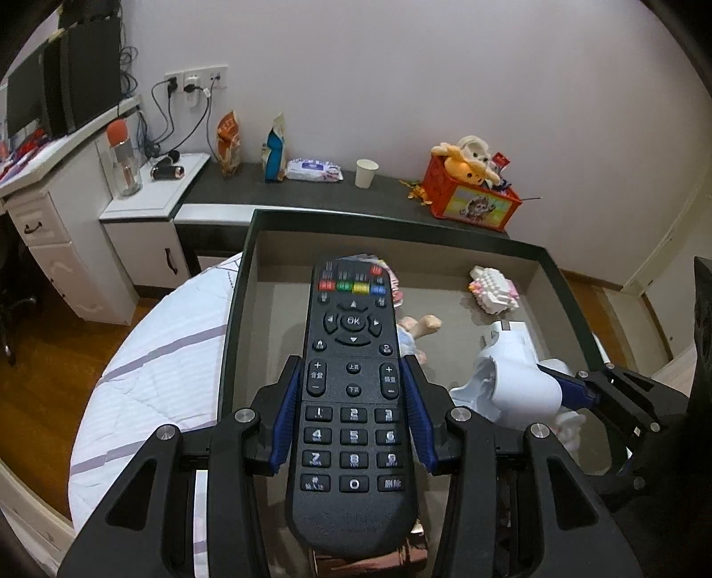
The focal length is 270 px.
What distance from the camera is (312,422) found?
0.092 m

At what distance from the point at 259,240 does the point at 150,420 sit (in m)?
0.148

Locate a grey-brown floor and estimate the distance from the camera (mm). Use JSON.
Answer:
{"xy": [278, 326], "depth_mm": 187}

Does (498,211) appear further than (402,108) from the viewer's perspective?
Yes

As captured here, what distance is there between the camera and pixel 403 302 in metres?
0.221

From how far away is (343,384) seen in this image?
103 mm

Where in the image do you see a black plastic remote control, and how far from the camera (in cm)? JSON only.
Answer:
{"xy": [353, 400], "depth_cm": 9.8}

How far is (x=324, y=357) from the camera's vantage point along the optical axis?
0.110 m

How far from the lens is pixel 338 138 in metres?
0.878

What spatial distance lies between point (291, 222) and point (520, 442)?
18.3 centimetres

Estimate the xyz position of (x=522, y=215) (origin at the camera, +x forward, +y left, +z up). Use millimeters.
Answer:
(1175, -897, 399)

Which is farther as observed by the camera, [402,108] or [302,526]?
[402,108]

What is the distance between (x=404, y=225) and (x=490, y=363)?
0.384 ft

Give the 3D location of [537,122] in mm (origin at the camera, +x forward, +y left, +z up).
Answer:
(769, -782, 706)

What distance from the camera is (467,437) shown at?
0.214 feet

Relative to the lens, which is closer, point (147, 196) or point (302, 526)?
point (302, 526)

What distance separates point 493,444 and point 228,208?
32.43 inches

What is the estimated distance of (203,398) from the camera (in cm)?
14.6

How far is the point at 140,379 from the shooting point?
140 mm
